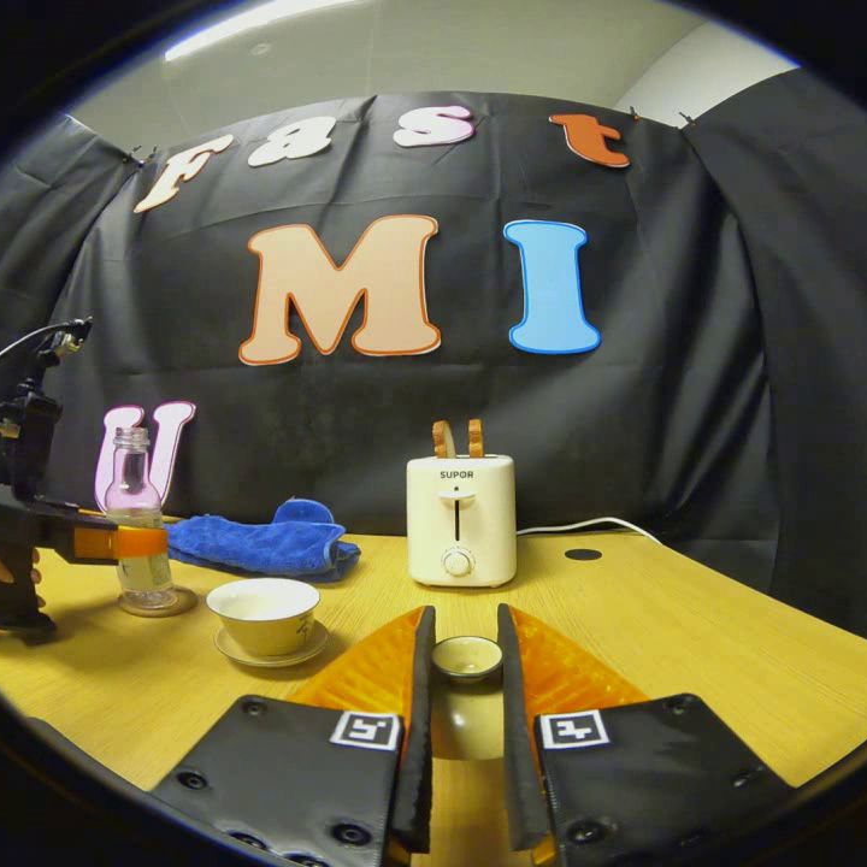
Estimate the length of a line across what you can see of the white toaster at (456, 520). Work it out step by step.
Real size: about 12.8 cm
Endpoints: (407, 521), (514, 520)
Size in pixels = sqrt((514 - 407)^2 + (521 - 520)^2) = 107 px
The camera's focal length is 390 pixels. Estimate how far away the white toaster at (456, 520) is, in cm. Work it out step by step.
Distance = focal length * real size / size in pixels = 390 * 12.8 / 107 = 46.7 cm
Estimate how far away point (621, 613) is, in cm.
33.1
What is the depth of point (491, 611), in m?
0.368
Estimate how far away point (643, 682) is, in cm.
20.3
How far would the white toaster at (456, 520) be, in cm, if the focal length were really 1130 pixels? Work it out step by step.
Distance = focal length * real size / size in pixels = 1130 * 12.8 / 107 = 135.2 cm
